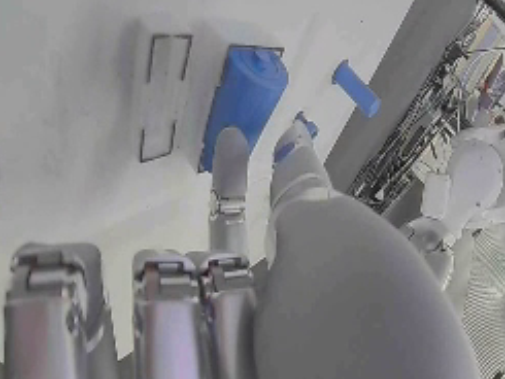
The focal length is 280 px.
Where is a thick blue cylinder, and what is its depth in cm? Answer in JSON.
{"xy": [254, 81], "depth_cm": 12.4}
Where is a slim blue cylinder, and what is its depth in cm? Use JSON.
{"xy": [347, 77], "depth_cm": 21.3}
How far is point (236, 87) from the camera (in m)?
0.126
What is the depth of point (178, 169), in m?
0.172
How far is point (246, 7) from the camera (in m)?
0.125
